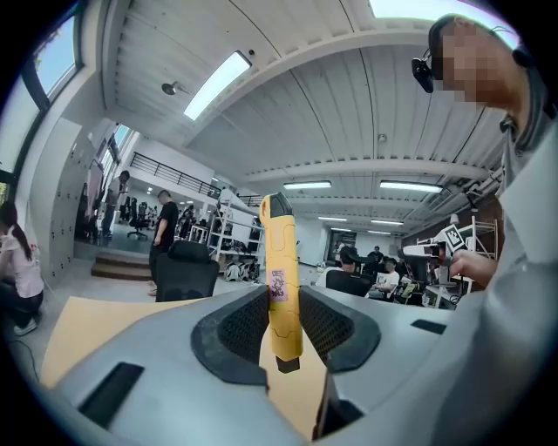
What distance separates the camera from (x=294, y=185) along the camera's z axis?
312.4 cm

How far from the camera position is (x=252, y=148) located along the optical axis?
2.48 metres

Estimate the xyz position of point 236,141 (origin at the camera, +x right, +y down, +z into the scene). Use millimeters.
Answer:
(-901, -1614, 2304)

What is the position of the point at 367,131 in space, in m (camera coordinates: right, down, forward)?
(1.222, -1.318, 1.474)

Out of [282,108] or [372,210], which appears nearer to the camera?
[282,108]

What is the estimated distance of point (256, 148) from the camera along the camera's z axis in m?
2.46

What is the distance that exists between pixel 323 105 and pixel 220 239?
314.7cm

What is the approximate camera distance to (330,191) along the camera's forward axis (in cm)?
386.6

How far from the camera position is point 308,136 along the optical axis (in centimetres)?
191.0

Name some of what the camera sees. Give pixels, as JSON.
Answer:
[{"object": "yellow utility knife", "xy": [281, 280]}]

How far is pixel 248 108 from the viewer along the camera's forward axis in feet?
4.96

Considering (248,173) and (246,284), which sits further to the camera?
(248,173)

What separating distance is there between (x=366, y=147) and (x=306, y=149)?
1.05 m

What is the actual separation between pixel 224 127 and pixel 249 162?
1.14m

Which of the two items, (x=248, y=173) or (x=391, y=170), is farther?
(x=248, y=173)

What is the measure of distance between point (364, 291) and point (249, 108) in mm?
2772

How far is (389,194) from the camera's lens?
119.32 inches

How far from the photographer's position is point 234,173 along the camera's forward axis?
3.58 metres
